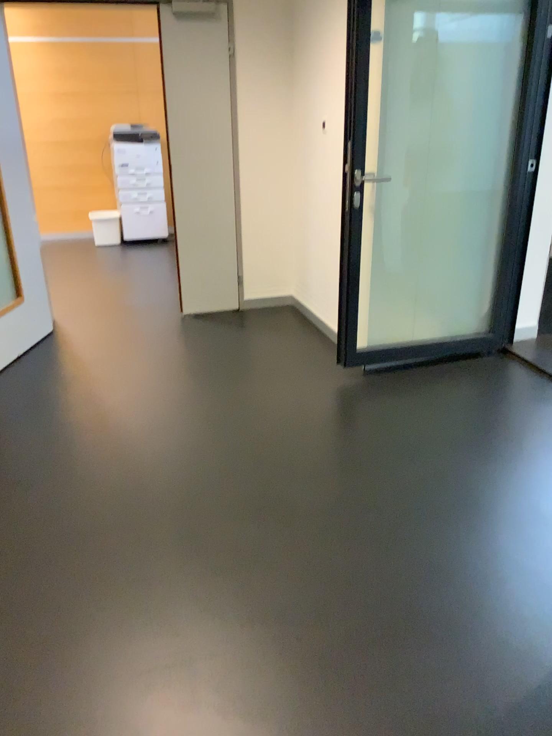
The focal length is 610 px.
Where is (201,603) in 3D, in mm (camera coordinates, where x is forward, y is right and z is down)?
(1874, -226, 749)

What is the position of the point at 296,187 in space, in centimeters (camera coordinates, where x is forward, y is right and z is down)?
(438, 15, -124)

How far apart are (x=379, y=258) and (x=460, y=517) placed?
1.51 meters

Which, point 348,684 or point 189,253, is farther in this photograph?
point 189,253

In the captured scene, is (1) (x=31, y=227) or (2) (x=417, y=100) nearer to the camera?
(2) (x=417, y=100)

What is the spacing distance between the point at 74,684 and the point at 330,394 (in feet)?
6.34

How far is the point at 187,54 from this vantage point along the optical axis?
12.8ft

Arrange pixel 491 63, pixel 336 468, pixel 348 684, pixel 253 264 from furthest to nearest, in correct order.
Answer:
1. pixel 253 264
2. pixel 491 63
3. pixel 336 468
4. pixel 348 684

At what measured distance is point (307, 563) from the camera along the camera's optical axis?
202cm

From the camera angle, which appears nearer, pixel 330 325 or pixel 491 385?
pixel 491 385

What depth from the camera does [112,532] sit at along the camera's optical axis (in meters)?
2.21

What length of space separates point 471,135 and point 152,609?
8.74ft

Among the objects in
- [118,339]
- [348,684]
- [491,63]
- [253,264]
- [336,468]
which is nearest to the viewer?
[348,684]

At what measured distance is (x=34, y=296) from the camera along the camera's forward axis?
12.7ft

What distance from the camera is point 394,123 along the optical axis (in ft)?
9.82

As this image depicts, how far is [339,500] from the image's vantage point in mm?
2348

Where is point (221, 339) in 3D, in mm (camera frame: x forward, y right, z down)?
(4082, -357, -138)

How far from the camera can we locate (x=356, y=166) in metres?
3.01

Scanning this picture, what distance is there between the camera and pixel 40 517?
2.31m

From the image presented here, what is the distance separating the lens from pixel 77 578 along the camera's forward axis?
200 centimetres

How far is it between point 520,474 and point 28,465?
206 cm

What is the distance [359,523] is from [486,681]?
71cm

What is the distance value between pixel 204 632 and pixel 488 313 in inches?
96.6
